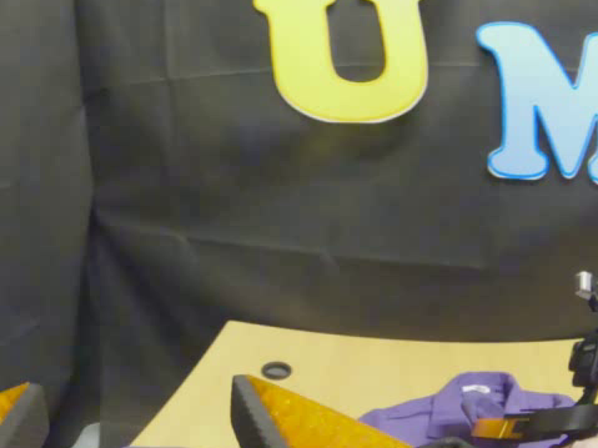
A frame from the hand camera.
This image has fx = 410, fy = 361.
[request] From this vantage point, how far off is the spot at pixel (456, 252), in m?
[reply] That's 0.791 m.
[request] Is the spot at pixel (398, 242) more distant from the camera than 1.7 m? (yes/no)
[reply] No.
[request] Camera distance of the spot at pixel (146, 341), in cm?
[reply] That's 109.1 cm.
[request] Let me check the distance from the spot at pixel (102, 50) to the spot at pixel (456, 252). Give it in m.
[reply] 1.063 m or so.
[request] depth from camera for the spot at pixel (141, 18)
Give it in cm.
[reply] 88.8 cm, roughly.
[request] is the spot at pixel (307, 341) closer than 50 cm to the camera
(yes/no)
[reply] No.
